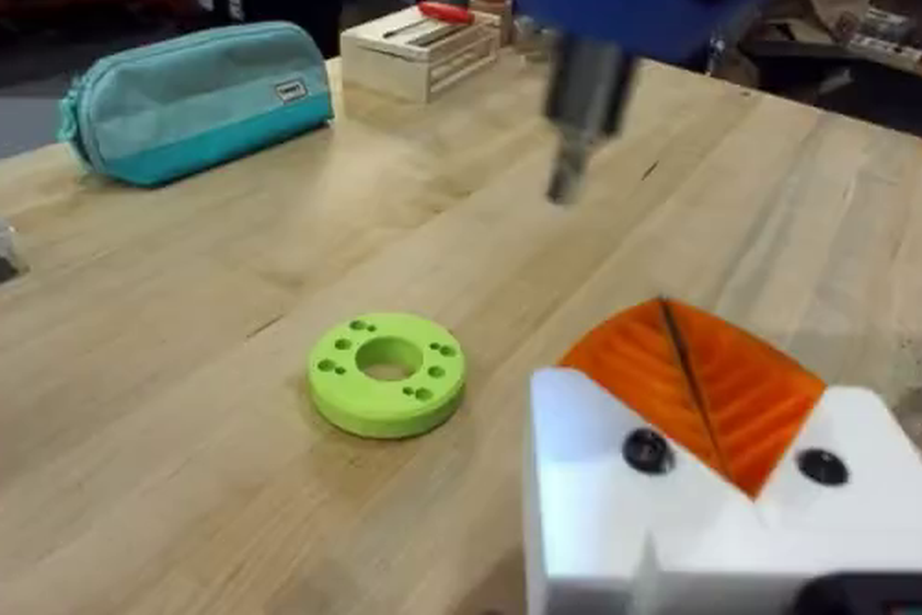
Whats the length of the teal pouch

~22.1 centimetres

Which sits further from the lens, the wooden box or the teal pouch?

the wooden box

